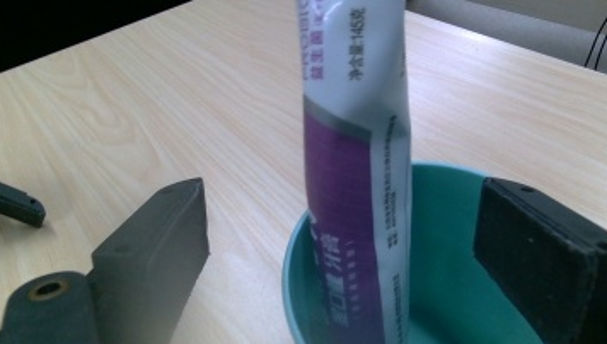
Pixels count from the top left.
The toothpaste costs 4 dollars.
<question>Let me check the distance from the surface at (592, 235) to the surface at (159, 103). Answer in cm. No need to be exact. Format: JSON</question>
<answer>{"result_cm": 36}</answer>
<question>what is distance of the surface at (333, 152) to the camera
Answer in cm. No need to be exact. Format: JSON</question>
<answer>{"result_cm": 10}</answer>
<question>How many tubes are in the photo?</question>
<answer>One</answer>
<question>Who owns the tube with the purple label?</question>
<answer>The photo can't tell me that</answer>
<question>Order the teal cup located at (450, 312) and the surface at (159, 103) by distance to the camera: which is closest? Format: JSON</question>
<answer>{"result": "teal cup located at (450, 312)"}</answer>
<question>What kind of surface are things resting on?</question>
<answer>A light wood-look tabletop</answer>
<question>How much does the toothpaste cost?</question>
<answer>4 dollars</answer>
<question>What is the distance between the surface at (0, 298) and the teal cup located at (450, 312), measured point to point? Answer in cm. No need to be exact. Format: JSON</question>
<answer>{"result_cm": 26}</answer>
